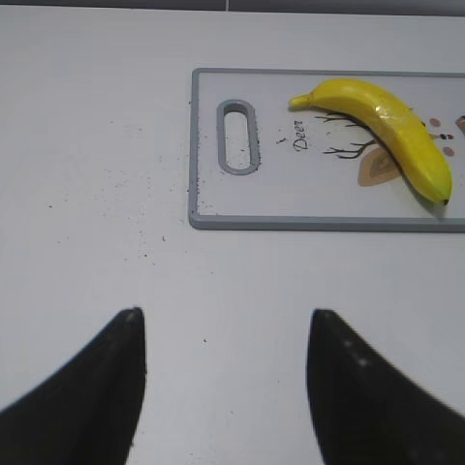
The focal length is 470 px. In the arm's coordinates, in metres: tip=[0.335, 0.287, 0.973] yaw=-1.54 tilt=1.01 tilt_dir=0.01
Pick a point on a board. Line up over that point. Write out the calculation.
Board: at (205, 195)
Going straight down, the gripper lands: below the image
Offset right in the image ≈ -0.010 m
Offset up in the image ≈ 0.230 m
Image right, in the arm's axes = (cos(yaw), sin(yaw)) = (cos(-1.54), sin(-1.54)) = (0.031, -1.000)
Image up, in the arm's axes = (-sin(yaw), cos(yaw)) = (1.000, 0.031)
Move = offset right × image right + offset up × image up = -0.010 × (0.031, -1.000) + 0.230 × (1.000, 0.031) = (0.230, 0.017) m
Target = tip + move = (0.335, 0.287) + (0.230, 0.017) = (0.565, 0.304) m
Distance to move = √(0.230² + 0.017²) = 0.231 m
Lined up to begin with (within 0.02 m)? 0.231 ≥ 0.02, so no
